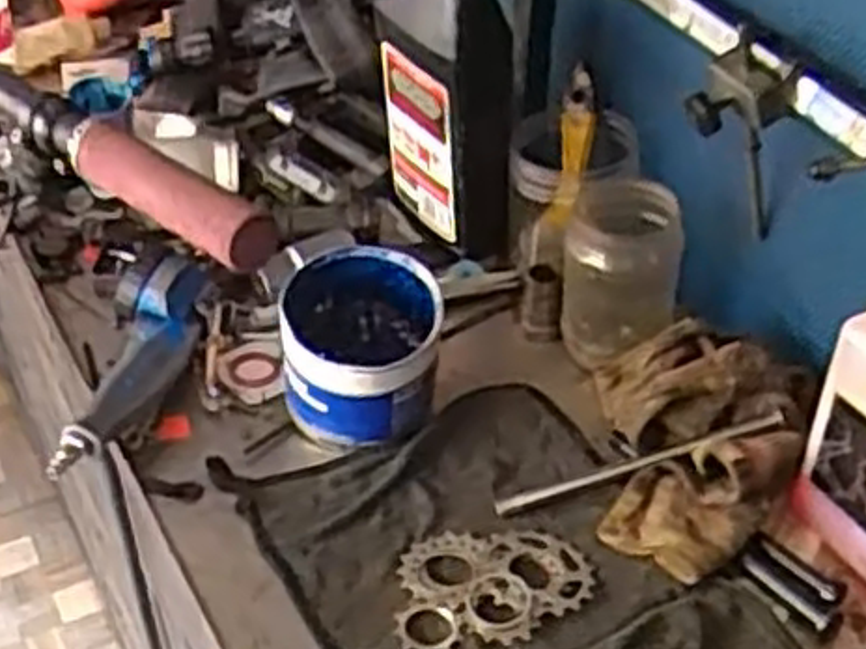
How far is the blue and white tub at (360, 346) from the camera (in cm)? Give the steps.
Edge pixels: (360, 245), (360, 447)
Real size ≈ 13.0 cm
Size in pixels = 447 − 245 = 202 px
Focal length ≈ 1210 px
Distance = focal length × real size / size in pixels = 1210 × 13.0 / 202 = 77.9 cm
